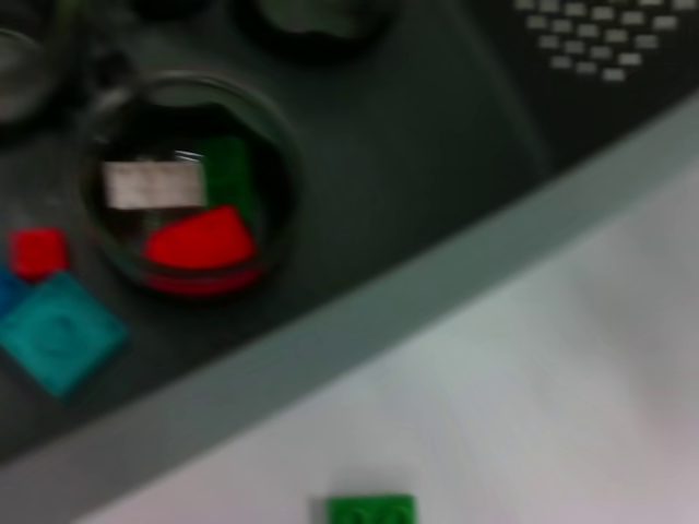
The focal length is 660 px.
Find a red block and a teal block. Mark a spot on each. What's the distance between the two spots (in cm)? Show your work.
Red block: pixel (38, 252), depth ≈ 23.4 cm
Teal block: pixel (61, 333), depth ≈ 22.9 cm
Gap in the image plane ≈ 3.0 cm
Depth gap = 23.4 - 22.9 = 0.5 cm
Total distance = √(gap in the image plane² + depth gap²) = √(3.0² + 0.5²) = 3.0 cm
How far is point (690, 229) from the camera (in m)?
0.301
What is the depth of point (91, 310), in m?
0.232
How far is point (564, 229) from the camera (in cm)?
11.3
